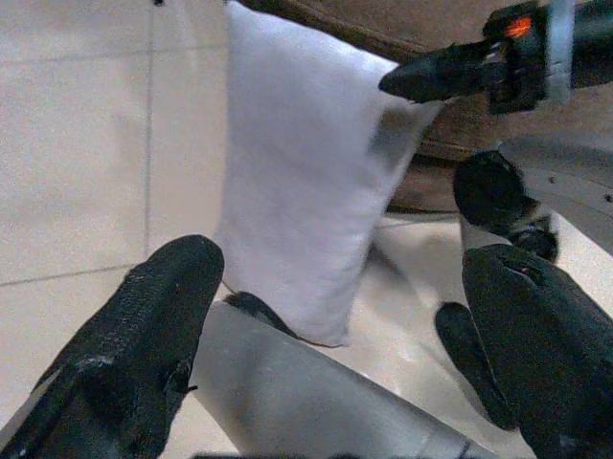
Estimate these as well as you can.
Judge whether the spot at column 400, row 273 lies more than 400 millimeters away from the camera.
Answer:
yes
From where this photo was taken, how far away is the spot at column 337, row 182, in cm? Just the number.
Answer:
42.1
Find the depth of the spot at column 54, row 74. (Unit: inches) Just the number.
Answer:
32.2
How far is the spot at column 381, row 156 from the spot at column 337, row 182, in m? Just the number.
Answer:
0.055
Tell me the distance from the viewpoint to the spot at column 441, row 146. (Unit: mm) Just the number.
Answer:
502
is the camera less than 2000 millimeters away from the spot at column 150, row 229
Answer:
yes
